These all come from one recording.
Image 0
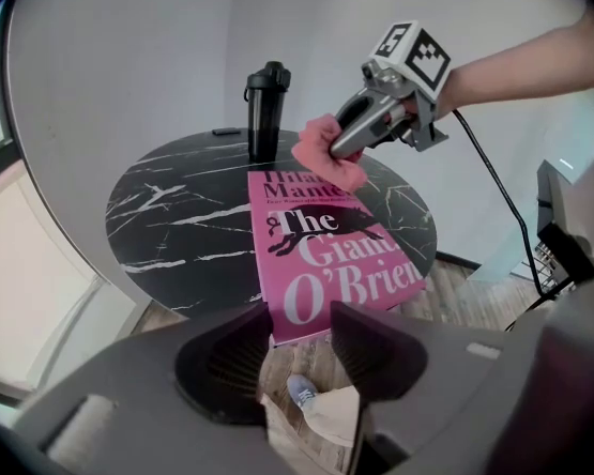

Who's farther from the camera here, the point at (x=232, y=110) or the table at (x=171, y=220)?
point at (x=232, y=110)
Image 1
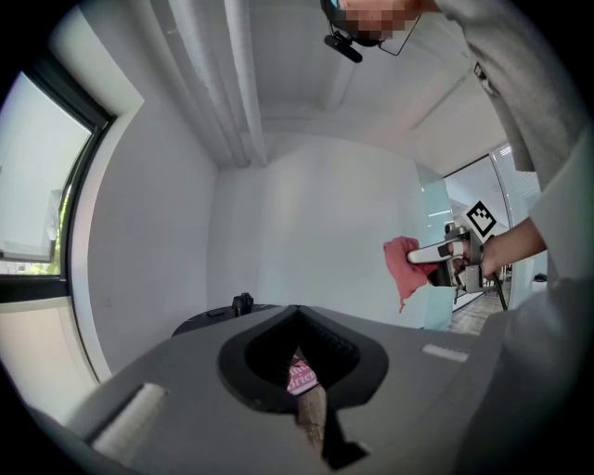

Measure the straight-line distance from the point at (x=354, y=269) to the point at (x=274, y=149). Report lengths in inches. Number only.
60.7
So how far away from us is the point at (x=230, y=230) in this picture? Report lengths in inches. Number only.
49.4
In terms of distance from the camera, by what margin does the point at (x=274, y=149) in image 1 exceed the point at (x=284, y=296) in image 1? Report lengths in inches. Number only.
9.6
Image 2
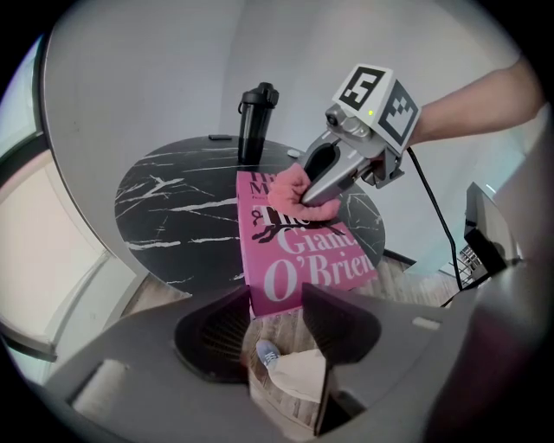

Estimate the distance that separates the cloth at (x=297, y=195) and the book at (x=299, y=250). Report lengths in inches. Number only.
2.9
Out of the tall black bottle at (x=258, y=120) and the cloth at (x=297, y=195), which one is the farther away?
tall black bottle
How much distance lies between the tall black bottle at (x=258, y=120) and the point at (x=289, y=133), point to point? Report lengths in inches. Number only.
25.4
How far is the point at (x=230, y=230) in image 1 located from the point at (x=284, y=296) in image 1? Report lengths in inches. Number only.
31.1
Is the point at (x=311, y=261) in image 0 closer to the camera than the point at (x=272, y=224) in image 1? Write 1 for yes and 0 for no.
1
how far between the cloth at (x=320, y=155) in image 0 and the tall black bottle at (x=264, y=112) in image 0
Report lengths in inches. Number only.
8.3
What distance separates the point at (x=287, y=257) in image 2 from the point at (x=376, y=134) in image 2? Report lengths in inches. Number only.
6.5
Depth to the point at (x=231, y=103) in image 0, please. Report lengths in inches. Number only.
31.1
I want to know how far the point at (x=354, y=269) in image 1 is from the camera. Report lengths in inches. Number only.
49.7
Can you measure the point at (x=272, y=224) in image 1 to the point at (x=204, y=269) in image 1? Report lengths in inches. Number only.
30.5
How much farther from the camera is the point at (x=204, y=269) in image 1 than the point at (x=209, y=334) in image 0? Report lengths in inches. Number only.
43.4
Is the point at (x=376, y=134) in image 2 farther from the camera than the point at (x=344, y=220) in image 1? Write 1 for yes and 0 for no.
0
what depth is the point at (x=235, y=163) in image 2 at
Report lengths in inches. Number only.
13.5
